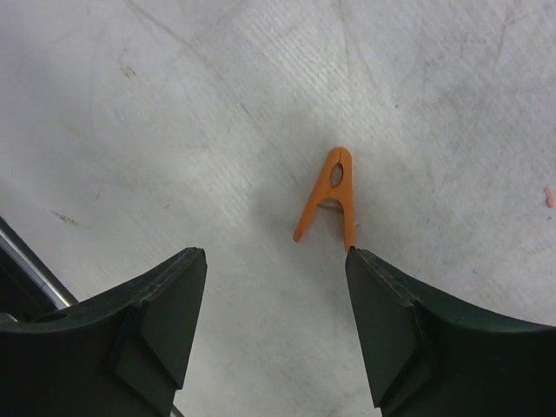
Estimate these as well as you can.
Input: Where along the depth axis is pixel (279, 134), counting from the camera (millimetres)? Reply in plain English.
Output: 199 millimeters or so.
Input: Ranking pixel (480, 86) and pixel (158, 188) by distance from the camera, which comes out farther? Reply in plain English.
Output: I'd go with pixel (158, 188).
Input: Depth reading at pixel (110, 95) (millimetres)? Reply in plain English.
Output: 208 millimeters, roughly.
Input: What depth does the camera see pixel (269, 281) at (millimetres)? Reply in plain English.
Output: Looks like 217 millimeters.
